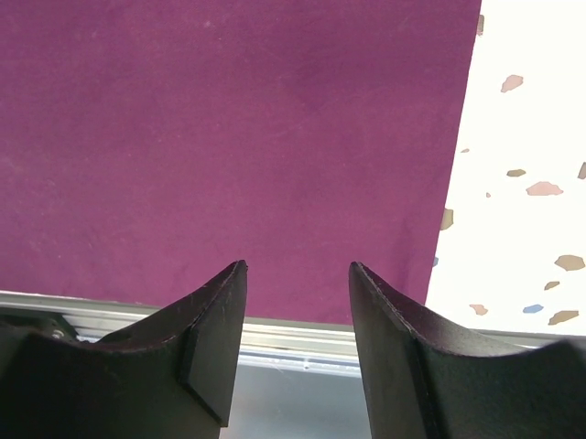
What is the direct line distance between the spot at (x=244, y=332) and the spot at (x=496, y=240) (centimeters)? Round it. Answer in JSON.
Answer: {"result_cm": 28}
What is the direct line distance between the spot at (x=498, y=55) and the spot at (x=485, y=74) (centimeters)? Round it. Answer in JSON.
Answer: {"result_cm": 1}
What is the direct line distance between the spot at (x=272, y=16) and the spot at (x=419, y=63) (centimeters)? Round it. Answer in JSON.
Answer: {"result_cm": 8}
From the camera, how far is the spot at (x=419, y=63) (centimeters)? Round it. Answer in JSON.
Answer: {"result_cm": 19}
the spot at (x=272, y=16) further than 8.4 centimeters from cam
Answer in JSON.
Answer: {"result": true}
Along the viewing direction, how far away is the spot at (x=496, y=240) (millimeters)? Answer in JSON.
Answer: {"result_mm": 258}
